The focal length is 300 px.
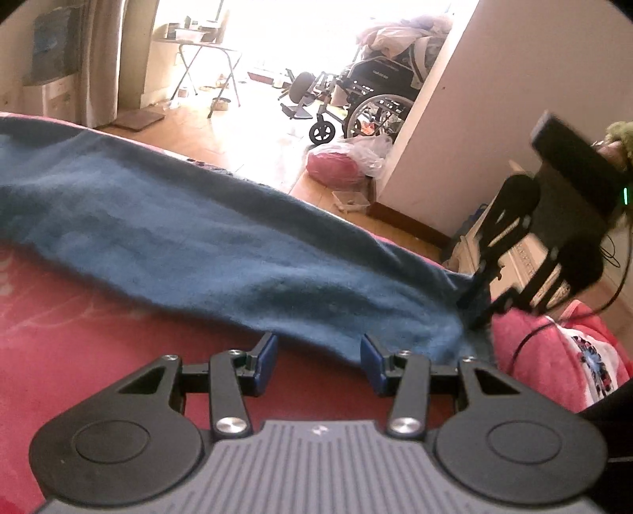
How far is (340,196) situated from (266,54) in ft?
6.309

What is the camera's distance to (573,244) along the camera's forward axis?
176mm

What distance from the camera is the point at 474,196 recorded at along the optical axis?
3.608ft

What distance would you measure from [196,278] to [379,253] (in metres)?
0.160

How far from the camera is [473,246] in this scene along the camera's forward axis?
983mm

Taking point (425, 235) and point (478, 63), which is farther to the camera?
point (425, 235)

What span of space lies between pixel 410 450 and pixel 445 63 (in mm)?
1217

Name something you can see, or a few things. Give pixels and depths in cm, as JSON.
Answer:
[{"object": "folding table", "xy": [203, 45], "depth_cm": 114.1}, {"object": "plain wall", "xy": [495, 119], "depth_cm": 87.2}, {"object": "pink patterned blanket", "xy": [554, 356], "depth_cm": 29.0}, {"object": "wheelchair", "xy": [372, 99], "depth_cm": 130.9}]

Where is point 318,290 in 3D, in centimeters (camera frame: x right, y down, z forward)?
(-0.1, 1.2, 21.6)

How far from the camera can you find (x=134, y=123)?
121.4cm

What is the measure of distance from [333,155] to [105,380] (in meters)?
1.312

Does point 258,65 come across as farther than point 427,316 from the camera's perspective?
Yes

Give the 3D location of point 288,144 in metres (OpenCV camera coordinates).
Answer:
(-0.178, -0.731, 1.578)

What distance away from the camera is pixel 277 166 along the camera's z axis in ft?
4.515

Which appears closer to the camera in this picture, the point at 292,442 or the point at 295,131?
the point at 292,442

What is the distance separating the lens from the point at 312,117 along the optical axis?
1659mm

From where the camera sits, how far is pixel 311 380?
0.189 metres

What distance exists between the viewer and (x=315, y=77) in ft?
4.790
